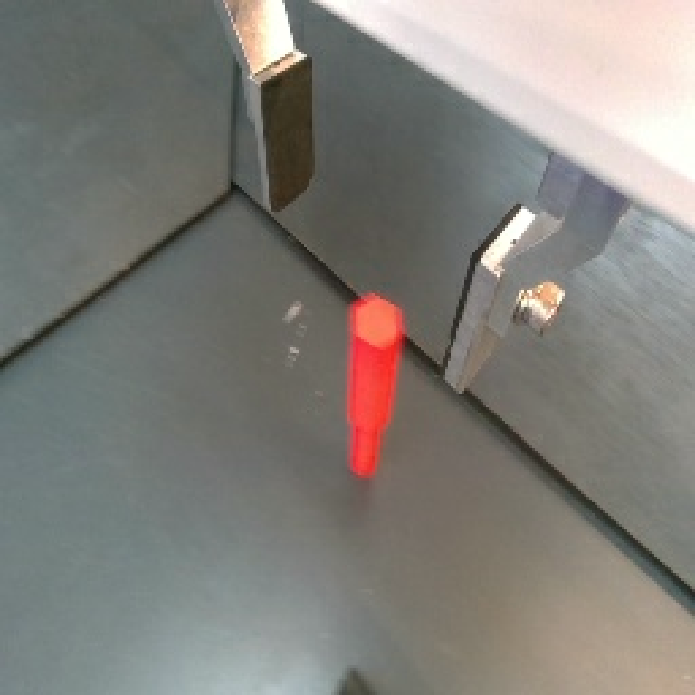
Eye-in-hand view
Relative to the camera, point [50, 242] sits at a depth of 30 cm.
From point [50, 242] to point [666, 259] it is 39 cm.
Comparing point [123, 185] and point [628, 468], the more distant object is point [123, 185].
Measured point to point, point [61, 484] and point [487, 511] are 25 cm apart.
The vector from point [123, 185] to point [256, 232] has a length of 11 cm.
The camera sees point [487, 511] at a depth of 25 cm.
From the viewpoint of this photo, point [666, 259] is 23 cm away.
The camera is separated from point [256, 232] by 36 cm.
